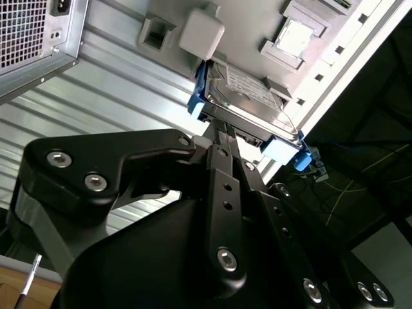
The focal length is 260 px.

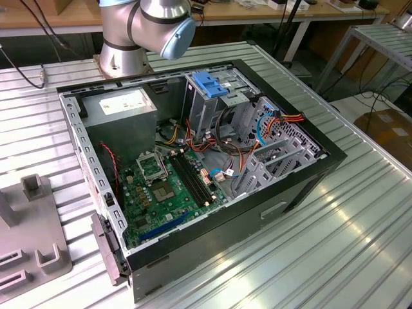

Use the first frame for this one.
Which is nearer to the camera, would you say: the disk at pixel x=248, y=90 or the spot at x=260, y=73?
the disk at pixel x=248, y=90
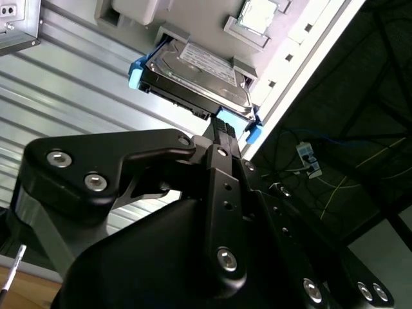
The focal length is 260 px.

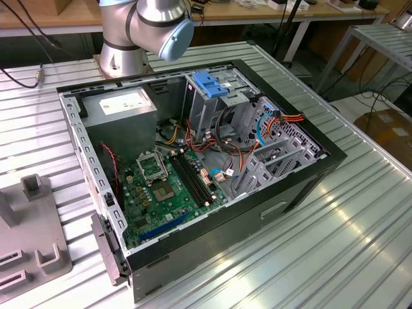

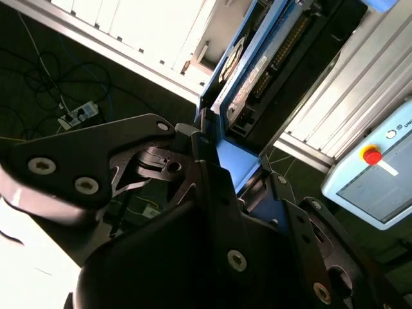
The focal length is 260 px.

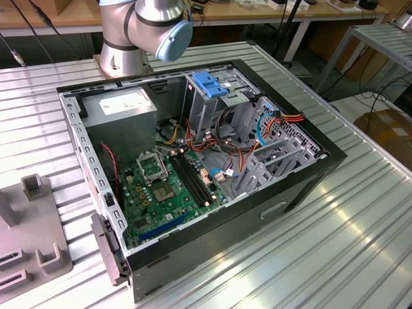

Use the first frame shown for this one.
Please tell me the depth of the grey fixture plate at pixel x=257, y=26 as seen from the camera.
30.6 cm
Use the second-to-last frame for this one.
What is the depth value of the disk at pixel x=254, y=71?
13.3 cm
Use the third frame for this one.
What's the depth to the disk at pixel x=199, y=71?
23.2 cm
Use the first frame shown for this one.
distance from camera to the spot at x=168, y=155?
10.6 cm
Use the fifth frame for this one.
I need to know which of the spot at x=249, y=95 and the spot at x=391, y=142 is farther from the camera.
the spot at x=391, y=142
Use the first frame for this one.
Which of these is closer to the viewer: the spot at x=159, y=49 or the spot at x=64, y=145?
the spot at x=64, y=145
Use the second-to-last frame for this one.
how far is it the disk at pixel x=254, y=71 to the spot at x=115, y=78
130.6 cm
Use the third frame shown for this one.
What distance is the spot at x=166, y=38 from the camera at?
28.8 cm
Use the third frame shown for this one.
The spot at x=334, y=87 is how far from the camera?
118.0 cm
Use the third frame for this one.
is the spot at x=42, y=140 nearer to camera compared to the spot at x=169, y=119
yep
